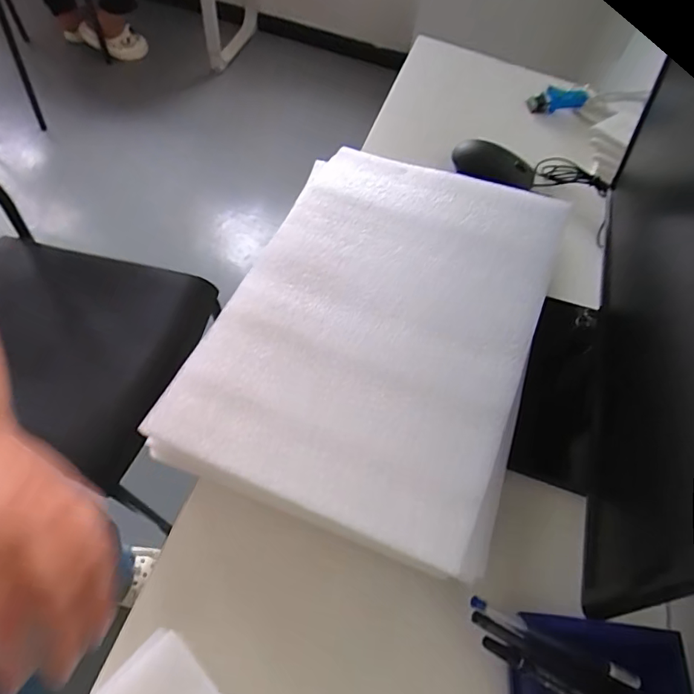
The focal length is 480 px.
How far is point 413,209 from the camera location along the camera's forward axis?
0.481 m

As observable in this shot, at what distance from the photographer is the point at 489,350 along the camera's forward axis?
15.38 inches

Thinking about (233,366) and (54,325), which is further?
(54,325)

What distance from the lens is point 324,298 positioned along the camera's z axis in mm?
424

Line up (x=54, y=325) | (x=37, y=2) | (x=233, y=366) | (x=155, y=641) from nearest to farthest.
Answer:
(x=155, y=641), (x=233, y=366), (x=54, y=325), (x=37, y=2)

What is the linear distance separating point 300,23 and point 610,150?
223.0 cm

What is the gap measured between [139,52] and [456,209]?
2.122 metres

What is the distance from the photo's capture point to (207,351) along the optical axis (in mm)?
393

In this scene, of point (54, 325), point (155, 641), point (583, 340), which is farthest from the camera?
point (54, 325)

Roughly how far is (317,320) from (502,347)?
156 mm

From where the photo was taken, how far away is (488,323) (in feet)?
1.328

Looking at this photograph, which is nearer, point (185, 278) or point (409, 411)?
point (409, 411)

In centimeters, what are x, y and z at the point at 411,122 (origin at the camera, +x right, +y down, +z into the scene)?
(13.6, -47.4, 101.1)

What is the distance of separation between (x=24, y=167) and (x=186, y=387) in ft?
6.104

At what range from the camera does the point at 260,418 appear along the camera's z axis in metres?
0.365

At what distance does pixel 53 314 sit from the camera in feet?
2.749

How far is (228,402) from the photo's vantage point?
37.2cm

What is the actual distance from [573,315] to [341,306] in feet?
0.833

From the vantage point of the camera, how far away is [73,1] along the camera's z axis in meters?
1.805

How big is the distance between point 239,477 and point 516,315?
0.258 m

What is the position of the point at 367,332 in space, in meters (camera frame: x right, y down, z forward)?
(0.017, -0.012, 0.404)

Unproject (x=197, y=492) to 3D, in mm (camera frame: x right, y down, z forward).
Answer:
(-124, 120, 396)

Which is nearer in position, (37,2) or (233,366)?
(233,366)
